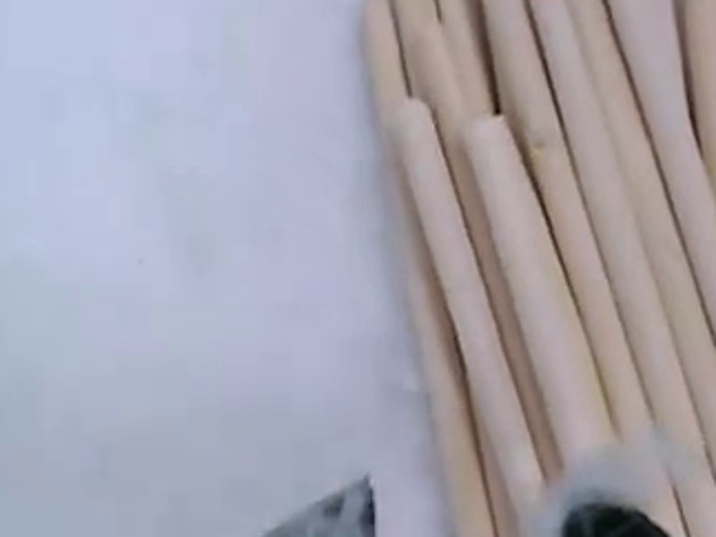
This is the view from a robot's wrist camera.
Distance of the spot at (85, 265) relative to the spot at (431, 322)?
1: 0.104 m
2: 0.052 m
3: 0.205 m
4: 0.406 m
2
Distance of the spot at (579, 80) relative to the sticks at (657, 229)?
0.023 m
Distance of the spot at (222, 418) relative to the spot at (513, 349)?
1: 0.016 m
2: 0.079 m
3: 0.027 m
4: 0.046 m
4
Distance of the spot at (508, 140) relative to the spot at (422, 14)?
0.021 m
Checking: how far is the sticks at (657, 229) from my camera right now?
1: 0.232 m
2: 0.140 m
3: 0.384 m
2
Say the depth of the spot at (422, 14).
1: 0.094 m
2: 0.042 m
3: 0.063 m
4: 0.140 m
4
